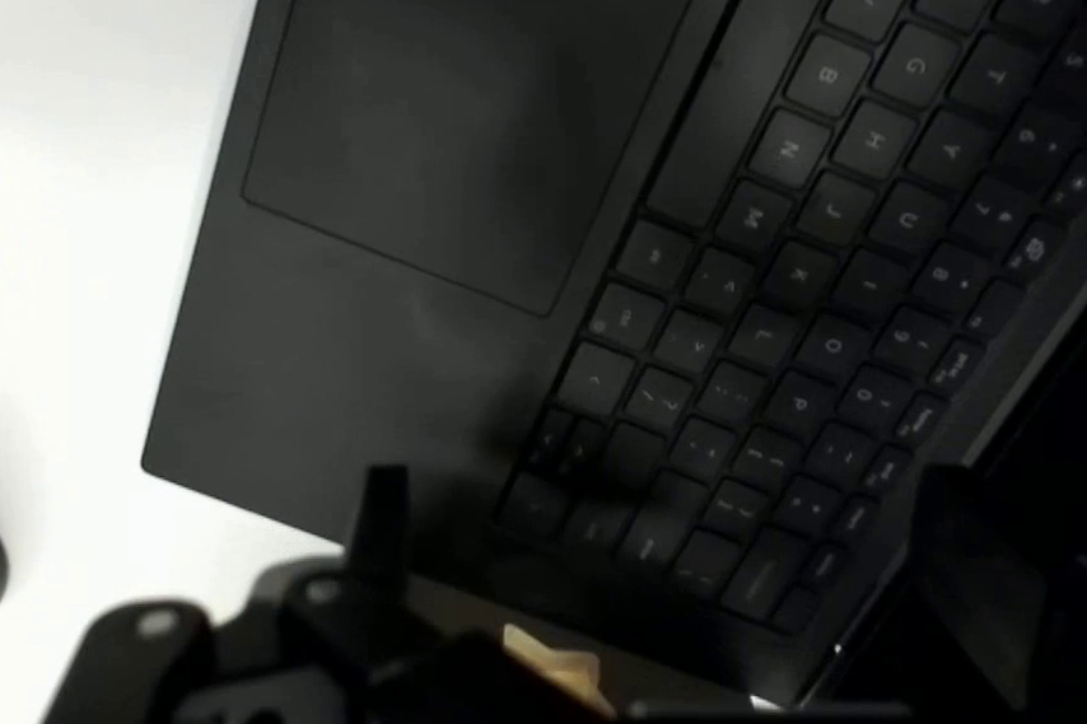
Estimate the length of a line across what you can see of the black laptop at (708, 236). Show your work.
Actual size ≈ 22.0 cm
Edges: (230, 114), (1068, 328)
Size in the image = sqrt((1068 - 230)^2 + (328 - 114)^2) = 865 px
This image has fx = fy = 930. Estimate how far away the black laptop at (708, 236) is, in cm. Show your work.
Depth = focal length * actual size / size in the image = 930 * 22.0 / 865 = 23.7 cm
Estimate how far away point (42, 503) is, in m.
0.306
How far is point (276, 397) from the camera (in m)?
0.271
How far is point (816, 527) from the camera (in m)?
0.269
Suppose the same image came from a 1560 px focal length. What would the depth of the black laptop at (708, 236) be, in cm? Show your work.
Depth = focal length * actual size / size in the image = 1560 * 22.0 / 865 = 39.7 cm
